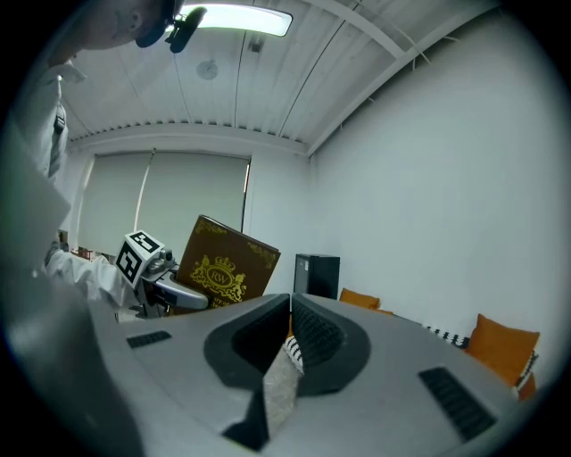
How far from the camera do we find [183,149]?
1696 millimetres

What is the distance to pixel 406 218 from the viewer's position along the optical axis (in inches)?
30.58

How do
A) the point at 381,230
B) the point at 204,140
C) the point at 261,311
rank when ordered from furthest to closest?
1. the point at 204,140
2. the point at 381,230
3. the point at 261,311

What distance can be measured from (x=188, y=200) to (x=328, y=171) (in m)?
2.061

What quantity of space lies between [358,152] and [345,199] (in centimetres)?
53.4

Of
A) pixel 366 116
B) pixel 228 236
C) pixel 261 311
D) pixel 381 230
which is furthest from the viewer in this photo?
pixel 366 116

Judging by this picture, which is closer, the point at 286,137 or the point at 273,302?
the point at 273,302

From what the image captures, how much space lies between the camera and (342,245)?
54.92 inches

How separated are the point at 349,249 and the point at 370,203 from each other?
495mm

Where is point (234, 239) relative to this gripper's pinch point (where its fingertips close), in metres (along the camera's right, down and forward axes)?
(-0.076, -0.035, 0.092)

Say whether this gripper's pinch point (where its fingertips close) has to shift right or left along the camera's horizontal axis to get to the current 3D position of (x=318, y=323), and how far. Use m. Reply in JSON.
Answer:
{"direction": "right", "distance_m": 0.025}

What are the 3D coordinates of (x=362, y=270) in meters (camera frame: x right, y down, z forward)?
(0.676, 0.380, 1.107)

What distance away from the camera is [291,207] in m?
1.945

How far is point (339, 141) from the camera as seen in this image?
1.514 meters

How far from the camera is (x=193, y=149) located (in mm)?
1745

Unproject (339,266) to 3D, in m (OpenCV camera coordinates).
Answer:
(0.566, 0.422, 1.407)

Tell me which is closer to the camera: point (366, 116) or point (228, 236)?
point (228, 236)

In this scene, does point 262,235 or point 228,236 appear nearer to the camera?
point 228,236

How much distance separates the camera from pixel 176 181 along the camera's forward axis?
166.4 centimetres

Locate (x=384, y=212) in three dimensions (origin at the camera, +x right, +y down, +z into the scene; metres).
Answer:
(0.783, -0.125, 0.951)

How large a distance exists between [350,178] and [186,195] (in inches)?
87.97

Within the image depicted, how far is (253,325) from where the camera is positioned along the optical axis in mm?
62

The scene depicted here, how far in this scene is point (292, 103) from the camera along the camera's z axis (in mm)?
1294

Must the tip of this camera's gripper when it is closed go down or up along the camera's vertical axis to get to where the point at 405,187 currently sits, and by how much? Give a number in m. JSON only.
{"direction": "up", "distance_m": 0.350}

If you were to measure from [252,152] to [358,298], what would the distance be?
226.7 cm

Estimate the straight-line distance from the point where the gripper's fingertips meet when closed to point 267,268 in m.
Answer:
0.101

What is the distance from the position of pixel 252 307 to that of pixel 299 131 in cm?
229.1
